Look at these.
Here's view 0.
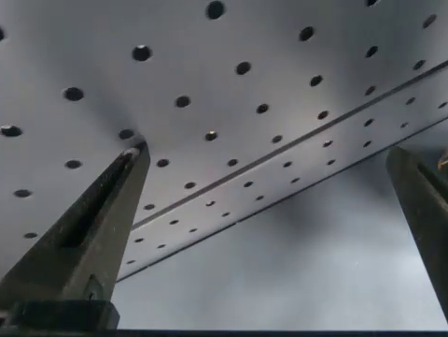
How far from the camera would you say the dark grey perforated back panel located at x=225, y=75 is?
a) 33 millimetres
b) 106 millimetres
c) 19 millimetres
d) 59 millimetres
b) 106 millimetres
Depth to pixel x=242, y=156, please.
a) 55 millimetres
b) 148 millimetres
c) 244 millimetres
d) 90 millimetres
b) 148 millimetres
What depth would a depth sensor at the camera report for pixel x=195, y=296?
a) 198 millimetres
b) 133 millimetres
a) 198 millimetres
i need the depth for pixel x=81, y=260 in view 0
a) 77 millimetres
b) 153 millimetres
a) 77 millimetres
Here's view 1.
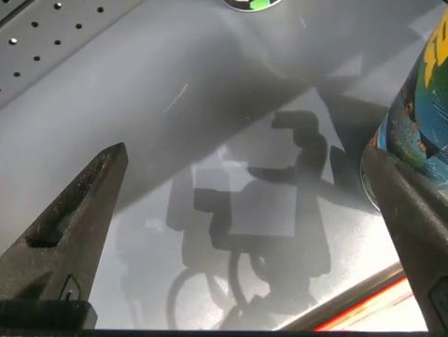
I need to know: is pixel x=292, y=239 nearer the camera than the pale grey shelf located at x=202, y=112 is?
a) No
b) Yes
b) Yes
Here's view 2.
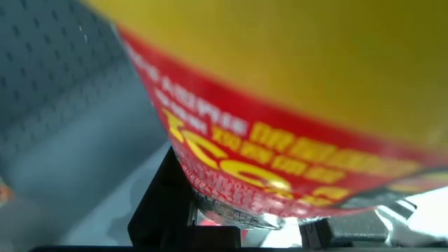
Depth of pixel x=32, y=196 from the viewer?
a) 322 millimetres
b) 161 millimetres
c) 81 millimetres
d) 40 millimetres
a) 322 millimetres
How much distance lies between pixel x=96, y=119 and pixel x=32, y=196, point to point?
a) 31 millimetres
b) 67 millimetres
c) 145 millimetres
c) 145 millimetres
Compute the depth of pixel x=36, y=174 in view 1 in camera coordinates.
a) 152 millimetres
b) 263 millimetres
b) 263 millimetres
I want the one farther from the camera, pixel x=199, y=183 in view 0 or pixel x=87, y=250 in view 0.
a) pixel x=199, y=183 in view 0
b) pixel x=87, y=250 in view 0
a) pixel x=199, y=183 in view 0
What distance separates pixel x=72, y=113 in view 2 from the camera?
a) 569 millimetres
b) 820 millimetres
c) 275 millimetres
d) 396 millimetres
d) 396 millimetres
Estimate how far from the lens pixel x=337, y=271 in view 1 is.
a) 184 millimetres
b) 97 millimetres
a) 184 millimetres
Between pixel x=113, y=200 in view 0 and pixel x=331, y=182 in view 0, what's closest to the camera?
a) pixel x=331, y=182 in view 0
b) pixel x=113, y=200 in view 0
b) pixel x=113, y=200 in view 0
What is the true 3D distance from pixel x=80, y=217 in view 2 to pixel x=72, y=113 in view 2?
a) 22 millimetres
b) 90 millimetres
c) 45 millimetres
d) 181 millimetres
d) 181 millimetres
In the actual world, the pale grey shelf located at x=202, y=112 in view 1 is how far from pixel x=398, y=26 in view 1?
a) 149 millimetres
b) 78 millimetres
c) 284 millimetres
a) 149 millimetres
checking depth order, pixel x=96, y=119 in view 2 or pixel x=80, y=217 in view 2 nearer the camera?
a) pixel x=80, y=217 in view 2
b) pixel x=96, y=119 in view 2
a) pixel x=80, y=217 in view 2
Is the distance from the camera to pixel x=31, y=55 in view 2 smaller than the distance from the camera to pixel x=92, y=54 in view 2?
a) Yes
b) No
a) Yes
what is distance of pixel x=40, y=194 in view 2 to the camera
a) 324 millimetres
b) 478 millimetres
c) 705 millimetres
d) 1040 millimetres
a) 324 millimetres
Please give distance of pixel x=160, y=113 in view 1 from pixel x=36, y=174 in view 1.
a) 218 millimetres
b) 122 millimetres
b) 122 millimetres
